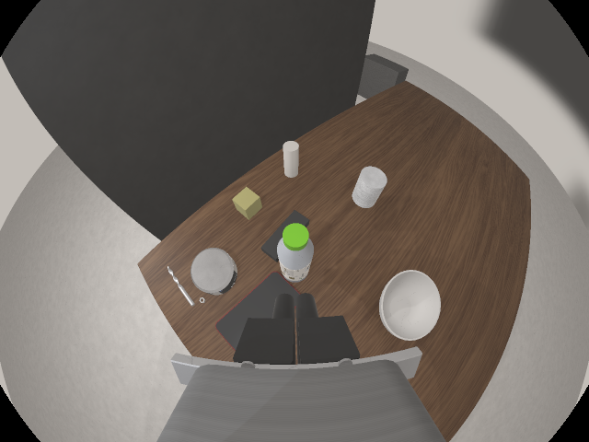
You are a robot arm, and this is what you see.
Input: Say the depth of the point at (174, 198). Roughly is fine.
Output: That's 673 millimeters.
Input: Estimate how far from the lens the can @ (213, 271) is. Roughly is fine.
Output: Approximately 342 millimeters.
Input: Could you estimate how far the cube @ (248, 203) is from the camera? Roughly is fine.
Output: Somewhere near 400 millimeters.
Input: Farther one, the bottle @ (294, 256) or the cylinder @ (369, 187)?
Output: The cylinder is deeper.
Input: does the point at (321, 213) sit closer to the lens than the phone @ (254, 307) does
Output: nope
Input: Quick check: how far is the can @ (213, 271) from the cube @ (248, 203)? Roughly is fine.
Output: Straight line: 145 millimeters.
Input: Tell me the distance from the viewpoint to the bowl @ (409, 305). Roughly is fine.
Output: Close to 340 millimeters.
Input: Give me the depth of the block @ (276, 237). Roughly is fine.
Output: I'd say 388 millimeters.
